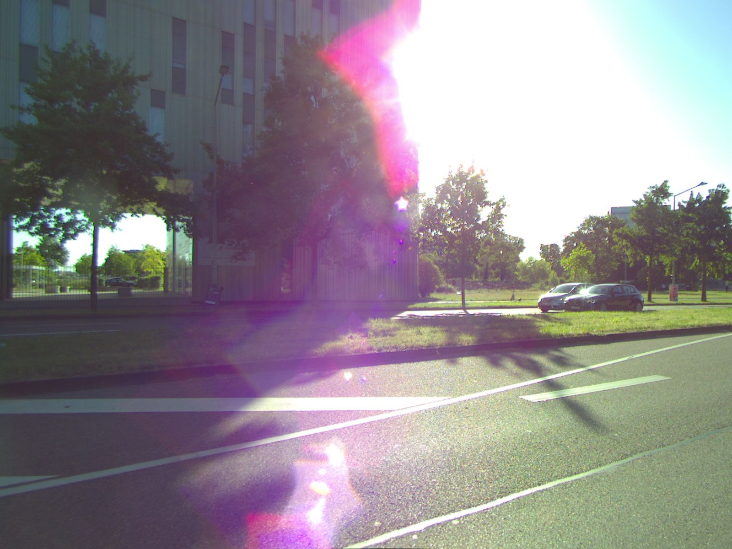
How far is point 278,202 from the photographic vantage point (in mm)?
22141

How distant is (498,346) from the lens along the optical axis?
8976 millimetres

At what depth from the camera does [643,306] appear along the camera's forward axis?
17908 millimetres

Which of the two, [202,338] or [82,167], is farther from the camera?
[82,167]

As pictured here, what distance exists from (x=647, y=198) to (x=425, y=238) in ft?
73.6

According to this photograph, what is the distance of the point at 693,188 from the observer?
42.8 m

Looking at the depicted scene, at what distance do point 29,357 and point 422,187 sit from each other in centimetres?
1921

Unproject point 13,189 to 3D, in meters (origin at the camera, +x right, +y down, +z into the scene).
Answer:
(-13.38, -3.12, 17.80)

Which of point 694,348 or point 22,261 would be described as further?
point 22,261

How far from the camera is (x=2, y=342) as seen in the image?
762 centimetres

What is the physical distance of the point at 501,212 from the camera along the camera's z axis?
28.8 meters

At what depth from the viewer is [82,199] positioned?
18.6 m

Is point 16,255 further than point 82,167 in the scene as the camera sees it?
No

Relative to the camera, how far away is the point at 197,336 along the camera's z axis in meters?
8.49

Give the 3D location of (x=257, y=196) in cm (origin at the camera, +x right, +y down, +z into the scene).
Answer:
(-506, -351, 2143)

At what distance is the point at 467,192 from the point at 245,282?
15149 mm

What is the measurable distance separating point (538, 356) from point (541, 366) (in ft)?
2.85

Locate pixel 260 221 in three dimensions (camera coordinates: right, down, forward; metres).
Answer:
(-5.08, -2.48, 22.00)

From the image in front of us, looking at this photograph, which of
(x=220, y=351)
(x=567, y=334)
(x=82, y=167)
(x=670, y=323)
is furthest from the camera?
(x=82, y=167)

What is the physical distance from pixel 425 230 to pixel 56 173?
17149 millimetres

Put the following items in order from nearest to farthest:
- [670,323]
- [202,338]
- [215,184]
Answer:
[202,338] < [670,323] < [215,184]

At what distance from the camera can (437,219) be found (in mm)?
27485

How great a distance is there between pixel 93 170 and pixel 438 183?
19.4 metres
